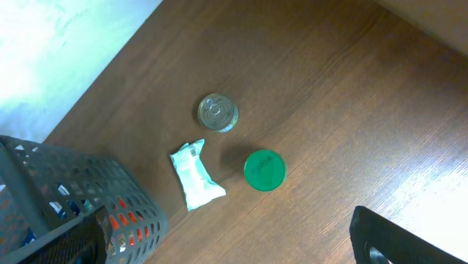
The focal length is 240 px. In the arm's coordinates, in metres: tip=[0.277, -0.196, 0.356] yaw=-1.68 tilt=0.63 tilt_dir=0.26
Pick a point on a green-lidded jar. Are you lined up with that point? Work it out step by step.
Green-lidded jar: at (265, 169)
Where the gripper would land if it went straight down: (279, 181)
Gap right in the picture ≈ -0.021 m
Gap up in the picture ≈ 0.020 m
Picture right, in the arm's axes = (cos(yaw), sin(yaw)) = (cos(-1.68), sin(-1.68)) = (-0.109, -0.994)
Picture up, in the arm's axes = (-sin(yaw), cos(yaw)) = (0.994, -0.109)
Move = gap right × picture right + gap up × picture up = -0.021 × (-0.109, -0.994) + 0.020 × (0.994, -0.109) = (0.022, 0.019) m
Goal = tip + move = (0.277, -0.196) + (0.022, 0.019) = (0.299, -0.177) m
Length of the move = √(0.022² + 0.019²) = 0.029 m
Lined up (within 0.02 m)? 0.029 ≥ 0.02, so no
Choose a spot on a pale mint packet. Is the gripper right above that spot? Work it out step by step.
Pale mint packet: at (202, 190)
Where the gripper would land if it went straight down: (279, 181)
Gap right in the picture ≈ -0.148 m
Gap up in the picture ≈ -0.022 m
Picture right, in the arm's axes = (cos(yaw), sin(yaw)) = (cos(-1.68), sin(-1.68)) = (-0.109, -0.994)
Picture up, in the arm's axes = (-sin(yaw), cos(yaw)) = (0.994, -0.109)
Move = gap right × picture right + gap up × picture up = -0.148 × (-0.109, -0.994) + (-0.022) × (0.994, -0.109) = (-0.006, 0.150) m
Goal = tip + move = (0.277, -0.196) + (-0.006, 0.150) = (0.271, -0.046) m
Length of the move = √((-0.006)² + 0.150²) = 0.150 m
Lined up (within 0.02 m)? 0.150 ≥ 0.02, so no
